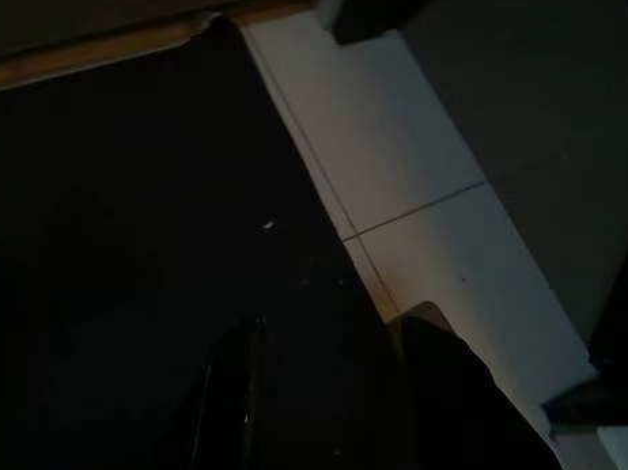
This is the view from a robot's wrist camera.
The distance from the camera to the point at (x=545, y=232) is 91.3 cm.
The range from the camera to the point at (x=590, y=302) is 89.9 cm.
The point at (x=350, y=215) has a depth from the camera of 87.1 cm.
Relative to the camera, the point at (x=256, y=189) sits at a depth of 84.7 cm.
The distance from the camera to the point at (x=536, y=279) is 92.1 cm.
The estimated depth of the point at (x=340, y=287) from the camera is 82.4 cm.
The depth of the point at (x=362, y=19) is 99.5 cm.
